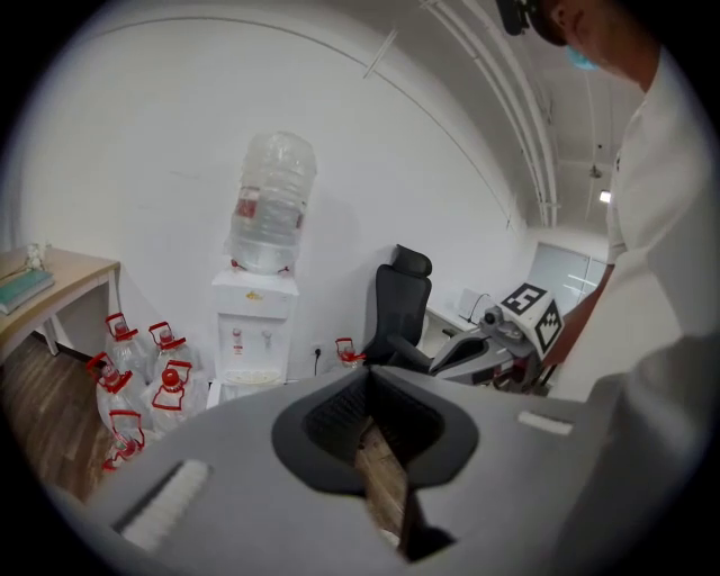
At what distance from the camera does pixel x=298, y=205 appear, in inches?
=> 21.8 in
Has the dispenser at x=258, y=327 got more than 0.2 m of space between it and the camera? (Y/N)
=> Y
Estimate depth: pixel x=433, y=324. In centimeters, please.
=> 141.1 cm
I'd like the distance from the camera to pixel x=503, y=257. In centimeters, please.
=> 201.4 cm
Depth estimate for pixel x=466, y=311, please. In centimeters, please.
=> 131.6 cm
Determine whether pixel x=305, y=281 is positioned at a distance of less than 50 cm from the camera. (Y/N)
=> N
